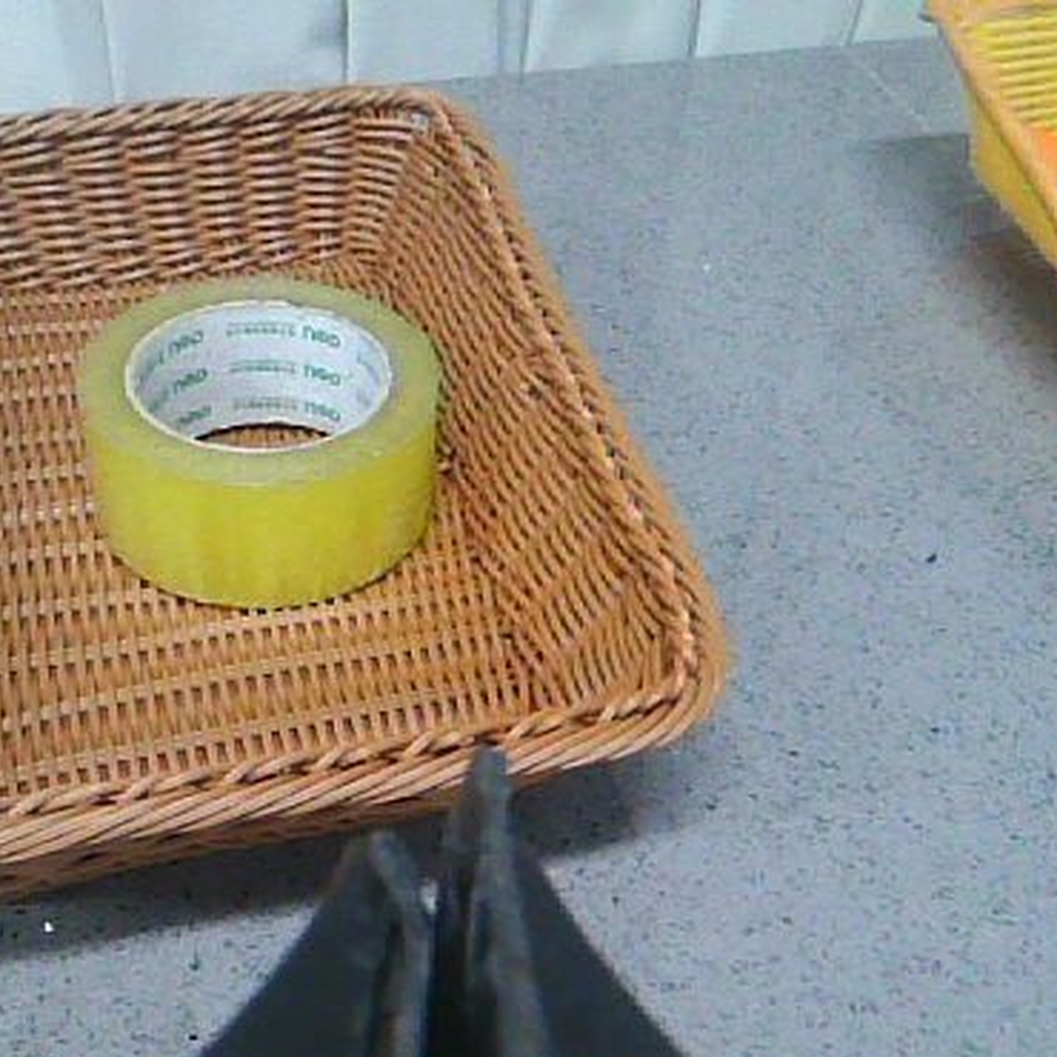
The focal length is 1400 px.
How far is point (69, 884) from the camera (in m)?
0.374
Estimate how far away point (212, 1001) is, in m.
0.352
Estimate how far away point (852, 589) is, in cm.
46.4
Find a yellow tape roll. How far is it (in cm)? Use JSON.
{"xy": [232, 527], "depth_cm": 40.3}
